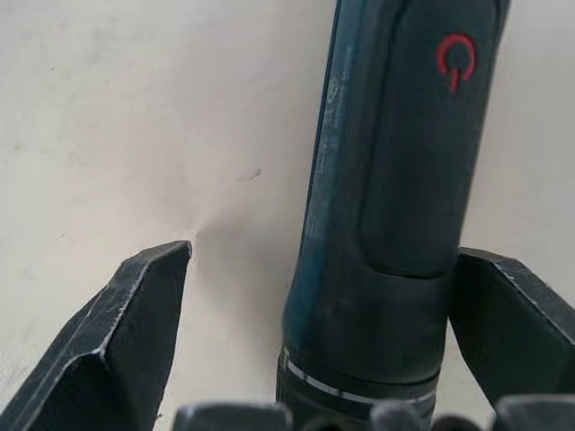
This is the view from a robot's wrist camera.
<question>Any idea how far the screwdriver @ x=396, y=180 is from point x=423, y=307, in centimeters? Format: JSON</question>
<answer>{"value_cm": 2.9}</answer>
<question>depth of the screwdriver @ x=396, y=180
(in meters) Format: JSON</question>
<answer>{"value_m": 0.072}</answer>
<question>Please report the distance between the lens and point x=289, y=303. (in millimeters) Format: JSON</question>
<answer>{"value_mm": 83}</answer>
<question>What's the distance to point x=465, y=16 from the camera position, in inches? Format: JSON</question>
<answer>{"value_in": 2.7}</answer>
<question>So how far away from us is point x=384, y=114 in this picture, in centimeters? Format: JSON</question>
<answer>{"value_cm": 7.2}</answer>
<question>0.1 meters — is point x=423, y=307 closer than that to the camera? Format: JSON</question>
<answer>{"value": true}</answer>
